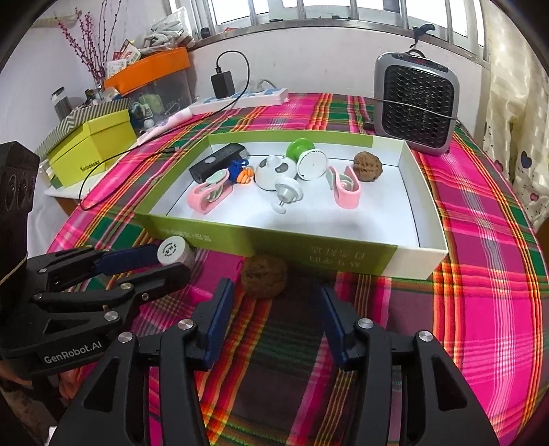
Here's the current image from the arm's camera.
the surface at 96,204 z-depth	260 mm
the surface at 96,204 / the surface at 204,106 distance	339 mm
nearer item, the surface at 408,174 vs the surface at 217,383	The surface at 217,383
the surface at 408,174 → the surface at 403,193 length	20 mm
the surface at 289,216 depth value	178 mm
